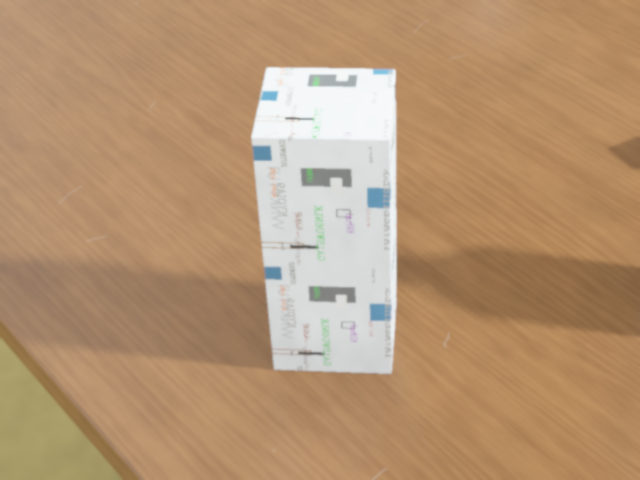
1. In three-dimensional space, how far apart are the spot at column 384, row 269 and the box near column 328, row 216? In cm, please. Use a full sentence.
Measured in 3D, the distance from the spot at column 384, row 269 to the box near column 328, row 216 is 5.2 cm.
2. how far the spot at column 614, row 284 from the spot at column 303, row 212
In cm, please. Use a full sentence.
A straight line from the spot at column 614, row 284 to the spot at column 303, row 212 would be 25.9 cm long.
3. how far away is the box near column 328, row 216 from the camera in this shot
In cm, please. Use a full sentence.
From where the picture was taken, the box near column 328, row 216 is about 73.9 cm away.
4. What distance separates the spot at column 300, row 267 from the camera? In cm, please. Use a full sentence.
The spot at column 300, row 267 appears at a camera distance of 76.8 cm.
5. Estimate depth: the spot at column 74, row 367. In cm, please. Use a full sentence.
The range from the camera to the spot at column 74, row 367 is 84.0 cm.
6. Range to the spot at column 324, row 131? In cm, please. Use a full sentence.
The distance from the camera to the spot at column 324, row 131 is 70.6 cm.
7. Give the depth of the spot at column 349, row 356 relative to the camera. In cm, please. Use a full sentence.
The spot at column 349, row 356 sits 81.5 cm from the camera.
